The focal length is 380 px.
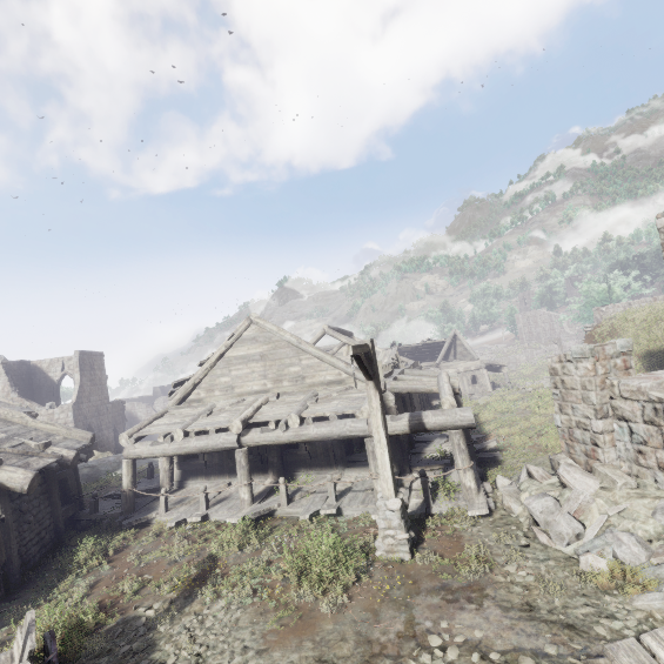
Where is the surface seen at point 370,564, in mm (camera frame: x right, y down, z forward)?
(844, 5044, 7884)

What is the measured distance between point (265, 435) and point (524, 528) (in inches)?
290

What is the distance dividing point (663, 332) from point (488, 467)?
10609 mm

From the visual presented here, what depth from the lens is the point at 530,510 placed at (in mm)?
8244

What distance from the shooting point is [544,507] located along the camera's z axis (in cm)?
807

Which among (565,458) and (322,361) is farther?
(322,361)

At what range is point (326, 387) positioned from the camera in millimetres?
13631

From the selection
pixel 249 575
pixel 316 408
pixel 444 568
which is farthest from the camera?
pixel 316 408

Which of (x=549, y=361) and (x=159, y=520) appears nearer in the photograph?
(x=549, y=361)

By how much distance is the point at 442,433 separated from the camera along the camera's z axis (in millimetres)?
17728

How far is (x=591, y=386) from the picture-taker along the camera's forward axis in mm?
8580

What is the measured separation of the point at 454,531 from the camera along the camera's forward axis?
874 centimetres

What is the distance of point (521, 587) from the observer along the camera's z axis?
6.46 m

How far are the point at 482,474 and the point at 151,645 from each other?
30.7 feet

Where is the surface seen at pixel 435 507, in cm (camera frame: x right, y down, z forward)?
(280, 477, 990)

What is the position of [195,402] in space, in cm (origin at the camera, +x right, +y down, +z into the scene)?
(-551, 295, 1527)

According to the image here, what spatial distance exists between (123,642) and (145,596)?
1.42 m

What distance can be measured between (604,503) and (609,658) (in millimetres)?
4439

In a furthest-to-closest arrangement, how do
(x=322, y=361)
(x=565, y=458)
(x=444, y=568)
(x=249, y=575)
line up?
(x=322, y=361), (x=565, y=458), (x=249, y=575), (x=444, y=568)

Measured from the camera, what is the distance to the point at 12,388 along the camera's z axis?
26912 mm

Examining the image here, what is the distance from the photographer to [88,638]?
684 centimetres

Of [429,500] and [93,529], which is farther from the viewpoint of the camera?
[93,529]

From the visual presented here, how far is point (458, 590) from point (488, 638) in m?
1.19
